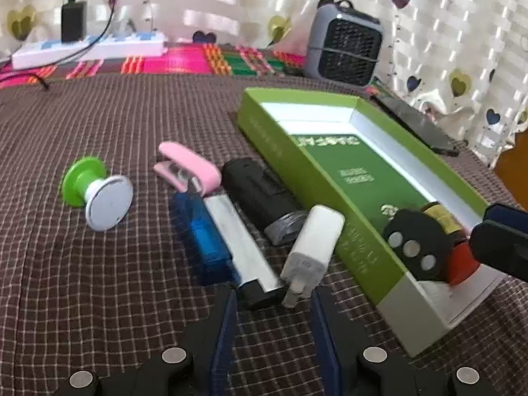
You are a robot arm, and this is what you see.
Q: The white charger plug at <309, 258>: how wide?
A: 19 mm
Q: how long is the white charger plug at <309, 258>
A: 59 mm
Q: Identify whichever of the green box at <421, 310> and the grey small heater at <345, 39> lies farther from the camera.
A: the grey small heater
